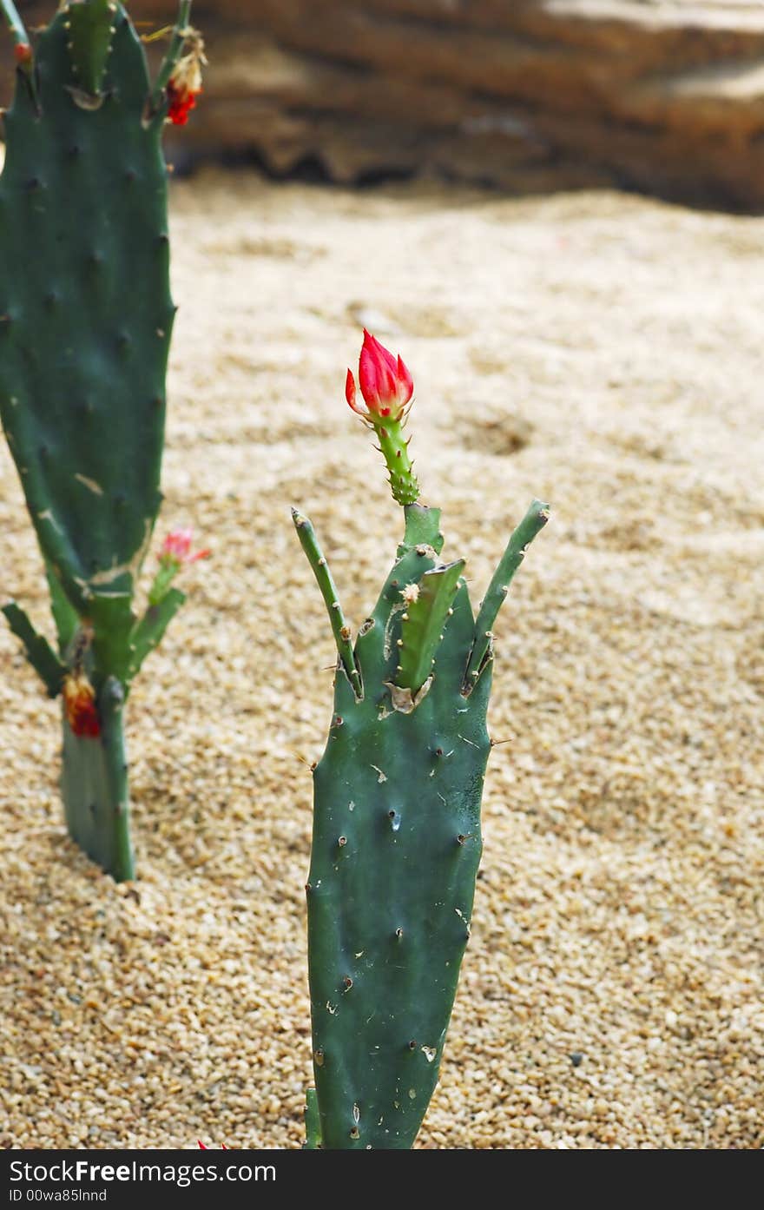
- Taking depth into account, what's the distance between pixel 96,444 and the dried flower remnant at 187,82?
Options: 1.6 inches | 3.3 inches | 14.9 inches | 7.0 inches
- 7.0 inches
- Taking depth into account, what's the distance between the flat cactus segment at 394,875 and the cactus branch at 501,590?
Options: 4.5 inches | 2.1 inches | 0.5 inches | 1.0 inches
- 4.5 inches
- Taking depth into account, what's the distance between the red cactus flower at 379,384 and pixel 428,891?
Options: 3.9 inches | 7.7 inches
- 7.7 inches
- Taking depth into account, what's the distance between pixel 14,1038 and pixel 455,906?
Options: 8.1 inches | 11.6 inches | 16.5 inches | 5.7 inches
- 11.6 inches
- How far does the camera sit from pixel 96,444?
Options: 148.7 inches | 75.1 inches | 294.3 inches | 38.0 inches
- 38.0 inches
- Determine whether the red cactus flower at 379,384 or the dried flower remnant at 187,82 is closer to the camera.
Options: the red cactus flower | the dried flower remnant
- the red cactus flower
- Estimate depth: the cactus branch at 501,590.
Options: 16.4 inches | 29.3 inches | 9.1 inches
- 29.3 inches
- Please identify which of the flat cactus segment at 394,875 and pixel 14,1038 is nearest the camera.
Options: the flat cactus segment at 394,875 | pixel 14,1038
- the flat cactus segment at 394,875
